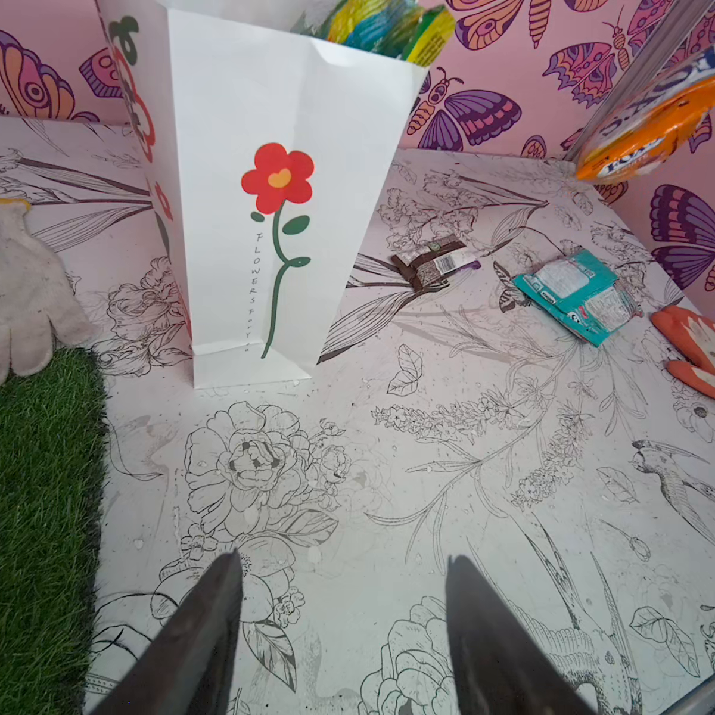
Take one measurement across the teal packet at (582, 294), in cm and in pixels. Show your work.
True size ≈ 12.3 cm
Edges: (547, 264), (620, 326)
Size in the image = √((620 − 547)² + (326 − 264)²) = 96 px
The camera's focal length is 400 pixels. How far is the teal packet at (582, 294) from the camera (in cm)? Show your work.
Depth = focal length × true size ÷ size in the image = 400 × 12.3 ÷ 96 = 51.2 cm
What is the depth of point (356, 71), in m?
0.184
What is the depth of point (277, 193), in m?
0.225
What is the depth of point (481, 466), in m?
0.395
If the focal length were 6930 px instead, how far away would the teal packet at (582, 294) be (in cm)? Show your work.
Depth = focal length × true size ÷ size in the image = 6930 × 12.3 ÷ 96 = 887.9 cm
